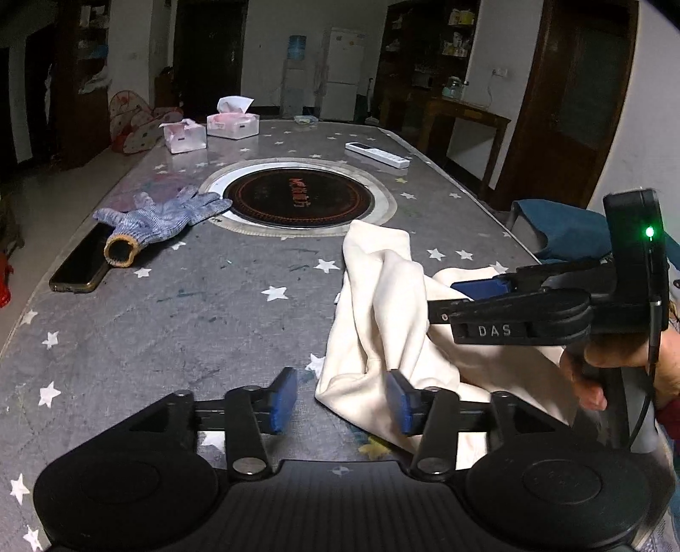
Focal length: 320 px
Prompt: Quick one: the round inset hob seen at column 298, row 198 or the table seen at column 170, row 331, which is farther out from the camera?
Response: The round inset hob, by depth.

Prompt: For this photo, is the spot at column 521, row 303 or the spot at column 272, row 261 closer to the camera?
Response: Going with the spot at column 521, row 303.

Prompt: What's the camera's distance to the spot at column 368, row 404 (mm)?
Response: Looks like 196 millimeters.

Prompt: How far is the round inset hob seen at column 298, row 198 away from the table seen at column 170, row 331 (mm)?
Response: I'd say 297 millimeters.

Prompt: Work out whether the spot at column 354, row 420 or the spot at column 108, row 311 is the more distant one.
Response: The spot at column 108, row 311.

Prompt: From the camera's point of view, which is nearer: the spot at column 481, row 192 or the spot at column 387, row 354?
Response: Pretty sure it's the spot at column 387, row 354.

